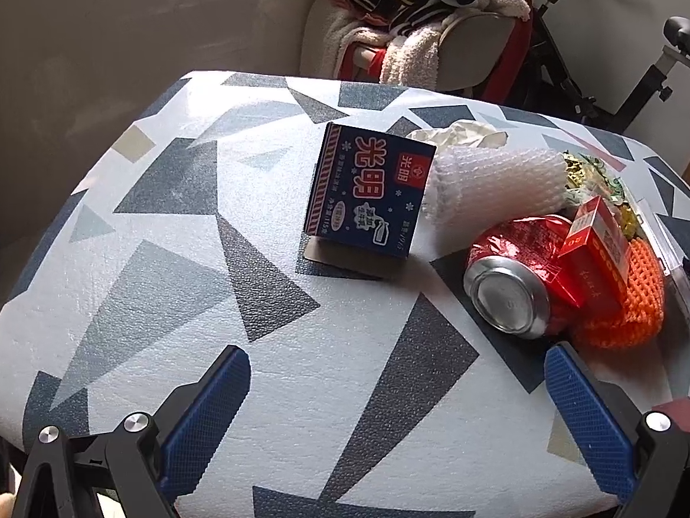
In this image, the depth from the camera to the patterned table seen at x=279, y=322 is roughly 227 mm.
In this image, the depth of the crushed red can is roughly 217 mm.
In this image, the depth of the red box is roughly 208 mm.
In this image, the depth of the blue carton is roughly 253 mm.
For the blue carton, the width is 79 mm.
